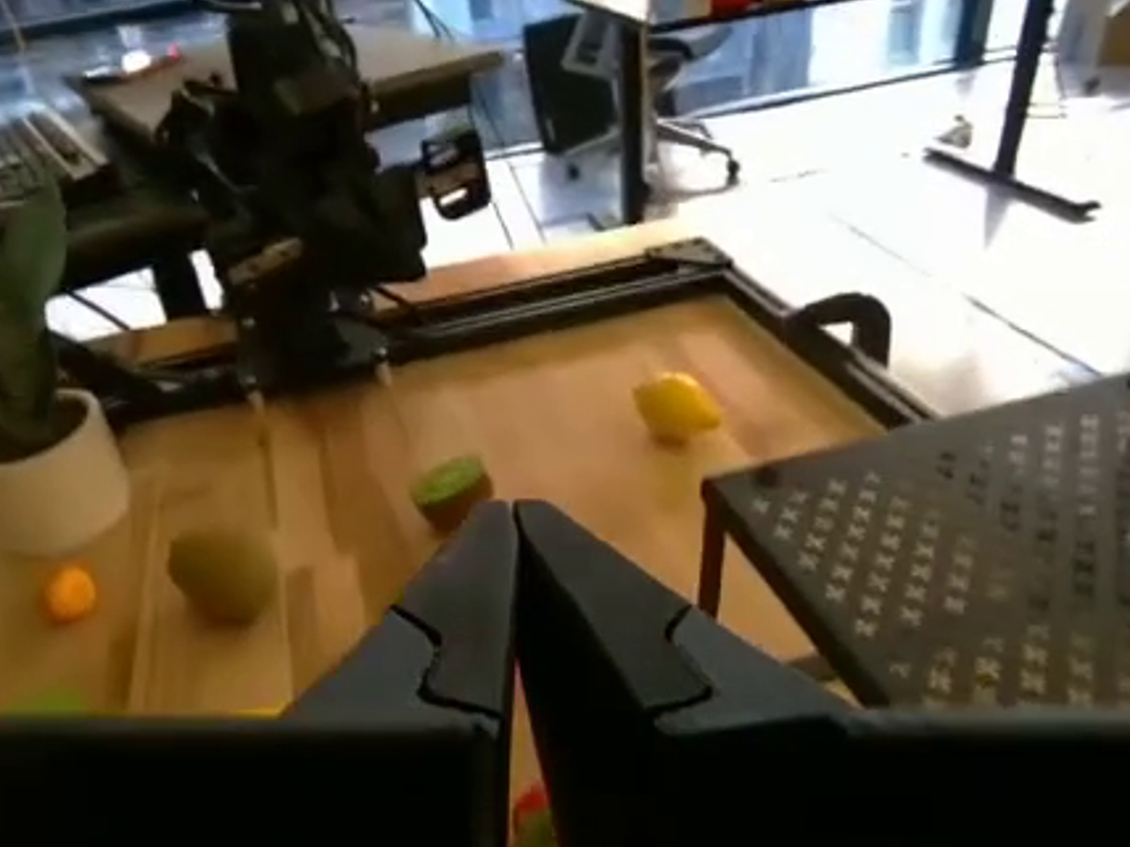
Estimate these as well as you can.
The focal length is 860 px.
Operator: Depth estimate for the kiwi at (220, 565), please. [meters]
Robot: 0.482 m
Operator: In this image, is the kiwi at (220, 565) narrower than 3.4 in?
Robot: yes
